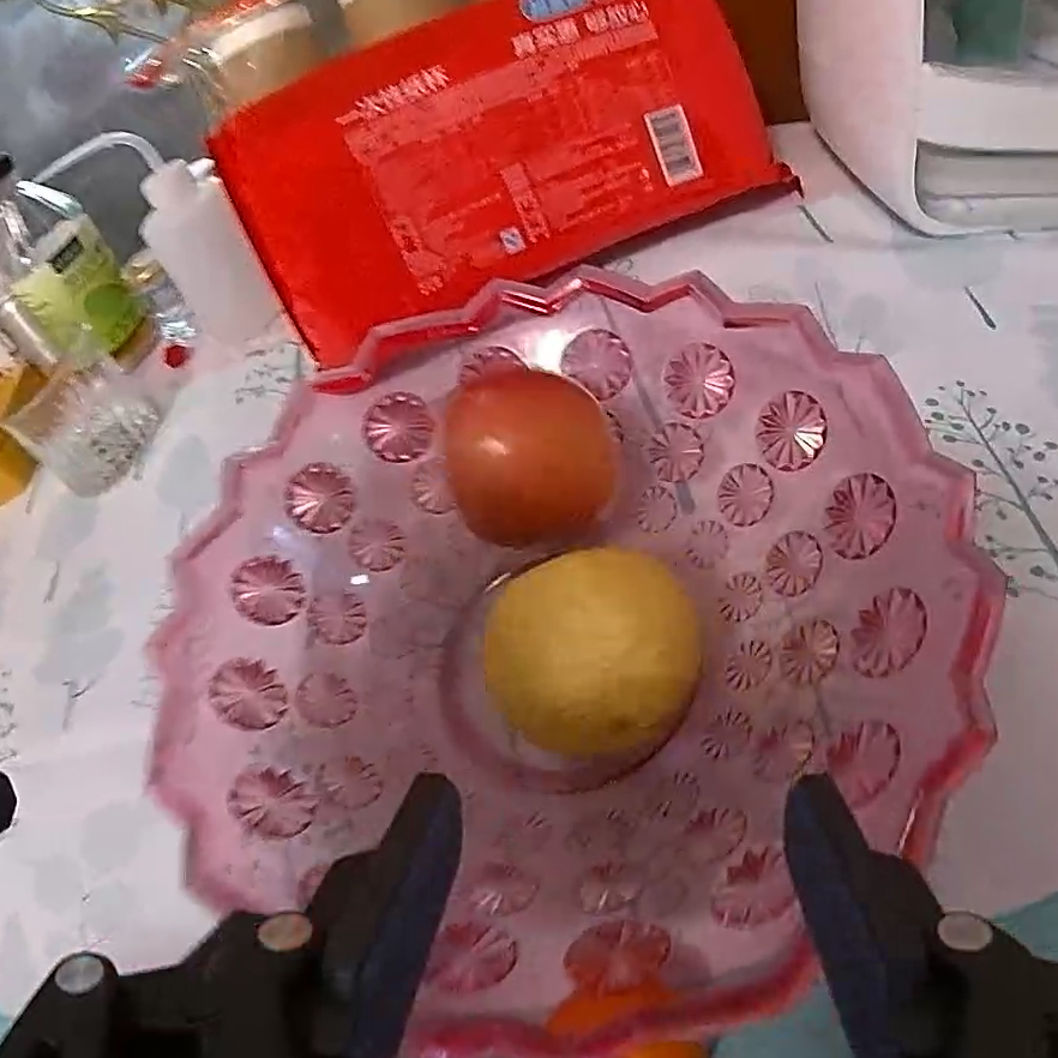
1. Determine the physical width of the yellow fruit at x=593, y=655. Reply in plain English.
About 7 cm across.
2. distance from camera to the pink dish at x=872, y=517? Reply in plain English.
The pink dish at x=872, y=517 sits about 23 cm away.
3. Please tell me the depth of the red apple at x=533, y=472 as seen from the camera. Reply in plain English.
24 cm or so.
